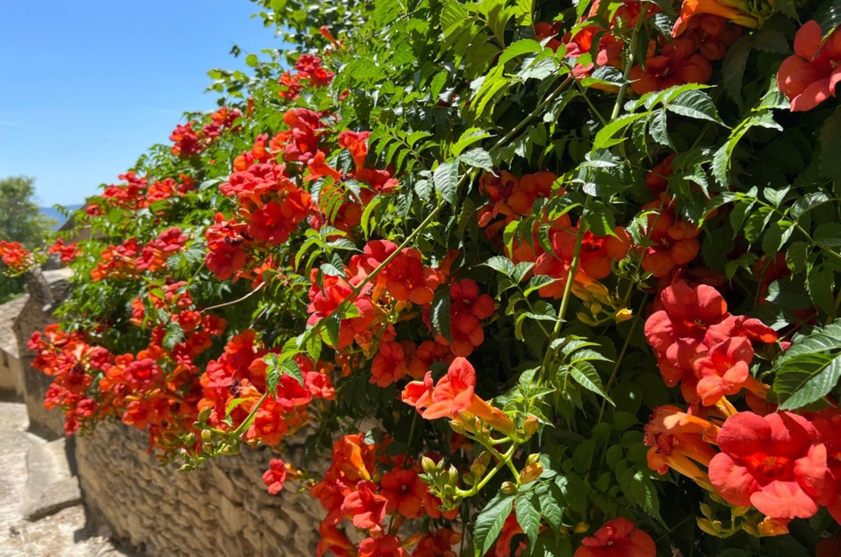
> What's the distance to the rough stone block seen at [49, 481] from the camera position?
Roughly 348 centimetres.
